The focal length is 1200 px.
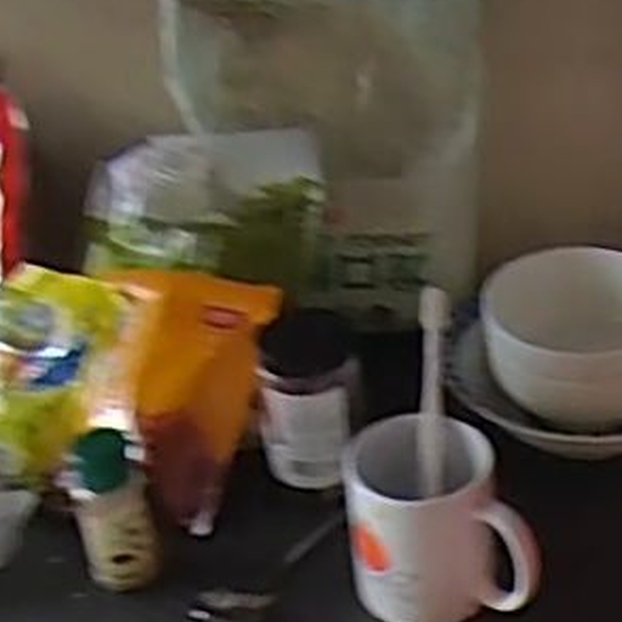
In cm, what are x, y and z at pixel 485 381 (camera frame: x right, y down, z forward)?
(12.2, 4.9, 83.1)

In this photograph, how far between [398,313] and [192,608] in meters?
0.313

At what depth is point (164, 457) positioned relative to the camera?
788 mm

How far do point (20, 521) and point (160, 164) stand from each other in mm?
274

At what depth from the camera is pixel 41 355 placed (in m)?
0.853

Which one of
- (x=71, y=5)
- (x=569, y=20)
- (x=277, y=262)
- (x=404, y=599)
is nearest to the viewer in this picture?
(x=404, y=599)

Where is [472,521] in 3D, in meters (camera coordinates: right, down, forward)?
(0.089, 0.117, 0.656)

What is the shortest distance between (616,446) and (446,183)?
26.1 centimetres

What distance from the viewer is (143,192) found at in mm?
890

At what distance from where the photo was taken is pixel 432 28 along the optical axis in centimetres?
83.6

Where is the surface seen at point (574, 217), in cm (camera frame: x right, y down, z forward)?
(23.1, -8.2, 103.7)

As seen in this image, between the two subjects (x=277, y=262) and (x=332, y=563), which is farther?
(x=277, y=262)

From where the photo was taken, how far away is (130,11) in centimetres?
96.3

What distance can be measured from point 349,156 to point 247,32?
0.381 ft

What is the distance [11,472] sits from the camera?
2.738ft

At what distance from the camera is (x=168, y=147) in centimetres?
89.4

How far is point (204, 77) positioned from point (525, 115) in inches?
9.70

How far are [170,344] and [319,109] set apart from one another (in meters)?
0.214

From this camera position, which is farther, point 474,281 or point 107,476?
point 474,281

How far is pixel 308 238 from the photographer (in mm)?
884

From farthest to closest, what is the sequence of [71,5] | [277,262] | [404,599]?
[71,5] → [277,262] → [404,599]

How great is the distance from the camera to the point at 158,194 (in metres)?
0.888

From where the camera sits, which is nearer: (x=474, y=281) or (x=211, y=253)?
(x=211, y=253)
